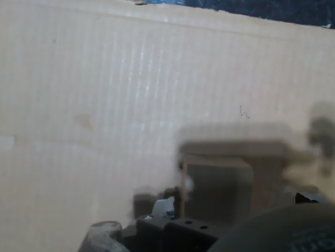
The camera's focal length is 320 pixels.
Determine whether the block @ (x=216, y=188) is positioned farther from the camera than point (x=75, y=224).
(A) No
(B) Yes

A

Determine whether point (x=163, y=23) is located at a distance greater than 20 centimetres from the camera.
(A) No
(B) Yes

B

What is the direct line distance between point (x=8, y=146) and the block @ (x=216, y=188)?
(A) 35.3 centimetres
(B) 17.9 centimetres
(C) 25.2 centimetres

B

